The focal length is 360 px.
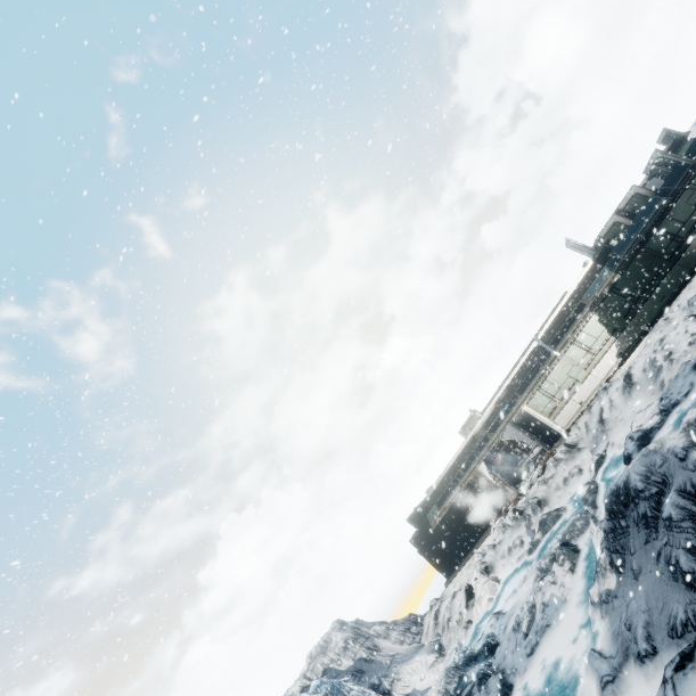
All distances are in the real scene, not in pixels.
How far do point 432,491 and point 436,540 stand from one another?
404 centimetres

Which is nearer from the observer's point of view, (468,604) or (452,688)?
(452,688)

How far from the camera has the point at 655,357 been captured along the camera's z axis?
16.5 meters

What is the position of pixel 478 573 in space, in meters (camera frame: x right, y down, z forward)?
(7.56, 12.94, 21.17)

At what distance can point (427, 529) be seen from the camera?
2850 cm

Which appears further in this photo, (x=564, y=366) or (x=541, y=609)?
(x=564, y=366)

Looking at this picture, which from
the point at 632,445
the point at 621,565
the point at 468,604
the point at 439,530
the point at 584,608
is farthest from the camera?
the point at 439,530

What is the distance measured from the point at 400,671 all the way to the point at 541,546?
11.8 meters

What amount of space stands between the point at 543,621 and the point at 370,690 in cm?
1435

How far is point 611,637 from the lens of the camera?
858 centimetres

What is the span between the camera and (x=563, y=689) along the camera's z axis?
9.48 meters

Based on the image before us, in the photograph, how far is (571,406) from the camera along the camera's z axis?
73.9 ft

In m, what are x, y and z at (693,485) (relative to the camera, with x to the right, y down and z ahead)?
(6.96, 2.77, 7.40)

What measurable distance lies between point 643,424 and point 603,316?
29.1 ft

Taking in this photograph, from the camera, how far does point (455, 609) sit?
832 inches

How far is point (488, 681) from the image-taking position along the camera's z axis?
12070 millimetres

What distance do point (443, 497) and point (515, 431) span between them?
1333 centimetres

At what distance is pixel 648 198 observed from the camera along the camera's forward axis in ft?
66.5

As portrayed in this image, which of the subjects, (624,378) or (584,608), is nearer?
(584,608)

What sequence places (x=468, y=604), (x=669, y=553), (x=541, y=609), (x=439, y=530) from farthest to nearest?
(x=439, y=530)
(x=468, y=604)
(x=541, y=609)
(x=669, y=553)

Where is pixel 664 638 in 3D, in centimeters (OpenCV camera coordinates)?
(606, 554, 707)

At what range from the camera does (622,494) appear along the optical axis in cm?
934

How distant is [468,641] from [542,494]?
8109mm
